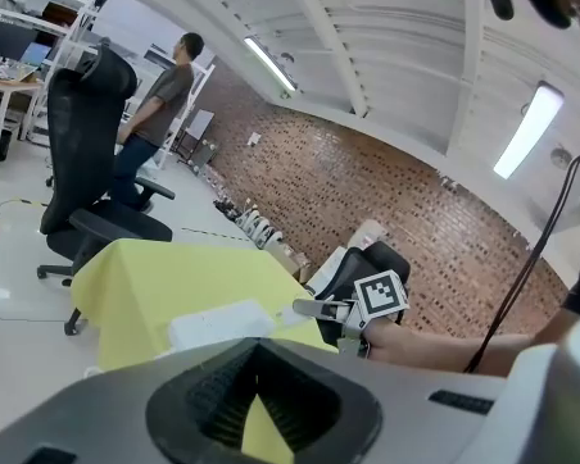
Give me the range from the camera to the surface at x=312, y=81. 10.1 ft.
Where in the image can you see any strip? x=217, y=324
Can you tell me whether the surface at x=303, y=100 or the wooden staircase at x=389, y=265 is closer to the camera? Not in the image.
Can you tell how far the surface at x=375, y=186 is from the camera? 8.7 ft.
